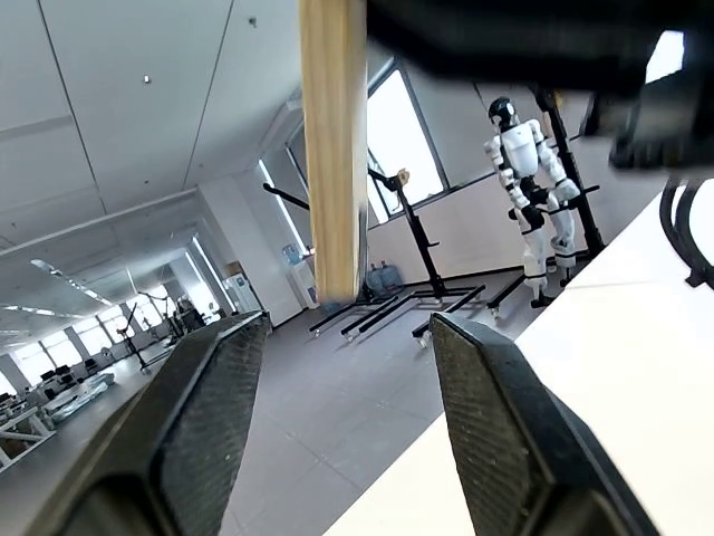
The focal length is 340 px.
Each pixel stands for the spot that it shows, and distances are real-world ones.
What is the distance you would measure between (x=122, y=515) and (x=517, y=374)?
0.07m

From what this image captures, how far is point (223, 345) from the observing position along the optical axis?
0.07 m

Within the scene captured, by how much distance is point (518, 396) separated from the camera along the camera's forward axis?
2.38 inches

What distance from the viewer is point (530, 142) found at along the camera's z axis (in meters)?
1.80

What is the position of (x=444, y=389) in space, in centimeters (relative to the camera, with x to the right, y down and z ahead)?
(2.4, 2.7, 9.3)

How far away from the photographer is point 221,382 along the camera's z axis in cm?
6.9

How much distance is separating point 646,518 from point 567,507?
1.2 centimetres

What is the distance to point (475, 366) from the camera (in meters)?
0.07

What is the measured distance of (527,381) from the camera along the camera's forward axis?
6.3 centimetres

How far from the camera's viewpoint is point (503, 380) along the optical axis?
6.4 centimetres

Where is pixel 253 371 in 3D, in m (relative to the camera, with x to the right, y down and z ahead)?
(-0.027, 0.021, 0.088)

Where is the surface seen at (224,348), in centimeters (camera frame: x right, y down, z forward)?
(-2.8, 1.2, 7.3)

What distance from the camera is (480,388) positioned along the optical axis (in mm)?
69

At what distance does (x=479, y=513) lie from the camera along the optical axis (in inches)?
2.76
